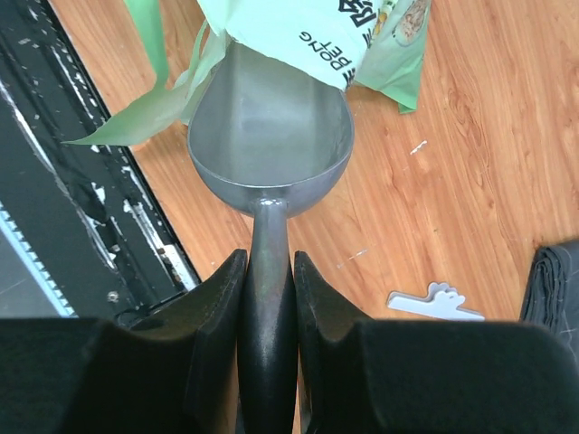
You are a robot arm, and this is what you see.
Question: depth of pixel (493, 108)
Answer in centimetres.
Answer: 43.7 centimetres

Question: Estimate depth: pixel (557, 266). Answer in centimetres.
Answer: 47.4 centimetres

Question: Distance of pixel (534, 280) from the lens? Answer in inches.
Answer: 19.2 inches

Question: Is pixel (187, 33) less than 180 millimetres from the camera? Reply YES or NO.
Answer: NO

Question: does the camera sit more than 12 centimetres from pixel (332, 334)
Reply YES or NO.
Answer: NO

